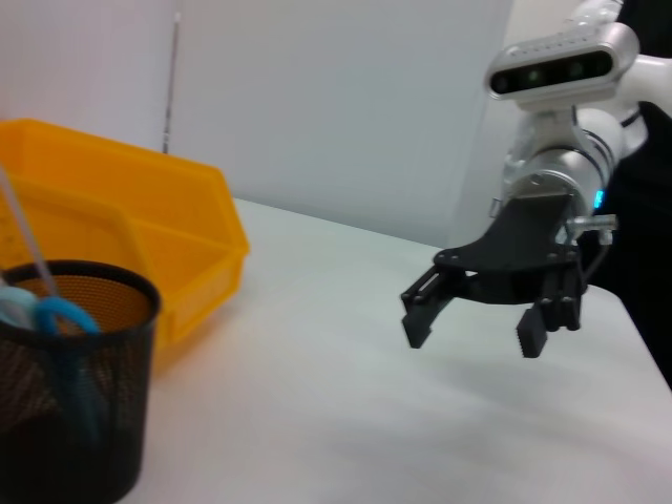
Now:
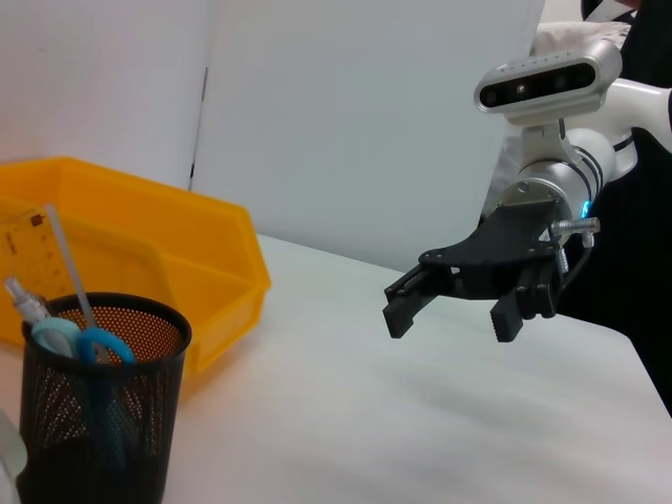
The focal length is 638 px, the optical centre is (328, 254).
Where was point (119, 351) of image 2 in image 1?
[82, 321]
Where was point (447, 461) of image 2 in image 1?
[434, 424]
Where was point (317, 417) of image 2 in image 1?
[300, 383]
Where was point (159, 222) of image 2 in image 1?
[128, 186]
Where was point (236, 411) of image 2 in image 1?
[216, 380]
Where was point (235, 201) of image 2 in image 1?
[212, 165]
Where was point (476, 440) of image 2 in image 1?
[463, 401]
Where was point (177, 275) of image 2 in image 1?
[151, 242]
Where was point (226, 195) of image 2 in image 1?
[202, 159]
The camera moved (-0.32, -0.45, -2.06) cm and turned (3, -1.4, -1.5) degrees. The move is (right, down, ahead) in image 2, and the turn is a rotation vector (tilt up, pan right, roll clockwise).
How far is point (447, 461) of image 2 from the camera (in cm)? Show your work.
Same point in image 1: (434, 424)
Lens distortion: small
Corrected for the turn = (434, 424) rotated by (-3, 1.4, 1.5) degrees = (447, 464)
Parallax in y = 464 − 461 = 3 px, too small to triangulate
Depth ≈ 46.2 cm
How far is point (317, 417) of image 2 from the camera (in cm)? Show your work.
Same point in image 1: (300, 383)
Lens distortion: small
Corrected for the turn = (300, 383) rotated by (-3, 1.4, 1.5) degrees = (312, 417)
Parallax in x = 312 − 317 = -5 px, too small to triangulate
Depth ≈ 48.2 cm
